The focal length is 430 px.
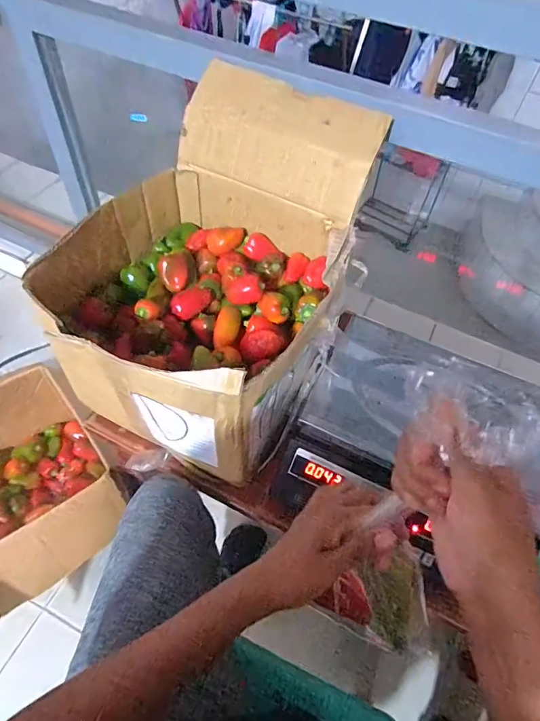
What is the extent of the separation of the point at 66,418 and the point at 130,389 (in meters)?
0.707

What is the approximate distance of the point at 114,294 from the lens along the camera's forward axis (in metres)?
0.635

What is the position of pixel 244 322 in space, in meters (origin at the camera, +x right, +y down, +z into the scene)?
(-0.036, -0.054, 0.623)

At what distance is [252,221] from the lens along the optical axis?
0.699m

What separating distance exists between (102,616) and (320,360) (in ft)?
1.353

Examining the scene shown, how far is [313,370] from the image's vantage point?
2.060 ft

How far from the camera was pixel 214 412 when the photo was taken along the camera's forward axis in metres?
0.481

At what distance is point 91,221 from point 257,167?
248 mm

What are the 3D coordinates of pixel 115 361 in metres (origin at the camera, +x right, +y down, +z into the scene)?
(-0.164, 0.001, 0.461)

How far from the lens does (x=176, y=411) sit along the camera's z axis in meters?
0.516

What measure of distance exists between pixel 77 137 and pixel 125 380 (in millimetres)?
705

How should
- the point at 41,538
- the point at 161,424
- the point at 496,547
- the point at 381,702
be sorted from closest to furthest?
the point at 496,547
the point at 161,424
the point at 41,538
the point at 381,702

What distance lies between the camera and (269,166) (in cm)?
63.0

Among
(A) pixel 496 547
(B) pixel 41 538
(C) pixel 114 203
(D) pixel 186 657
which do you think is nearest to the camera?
(A) pixel 496 547

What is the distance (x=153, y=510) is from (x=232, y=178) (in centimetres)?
49.0

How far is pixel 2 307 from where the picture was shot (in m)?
1.314

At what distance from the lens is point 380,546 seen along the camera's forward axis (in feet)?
1.147

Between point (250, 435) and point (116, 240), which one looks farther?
point (116, 240)

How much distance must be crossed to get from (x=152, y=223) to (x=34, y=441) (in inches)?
26.06

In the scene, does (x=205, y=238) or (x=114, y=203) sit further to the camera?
(x=205, y=238)

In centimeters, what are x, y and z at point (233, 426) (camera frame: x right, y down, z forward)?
(-4.3, 7.7, 50.6)

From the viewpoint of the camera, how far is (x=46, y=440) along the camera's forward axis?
1.057 m

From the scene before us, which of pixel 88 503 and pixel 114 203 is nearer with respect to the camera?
pixel 114 203
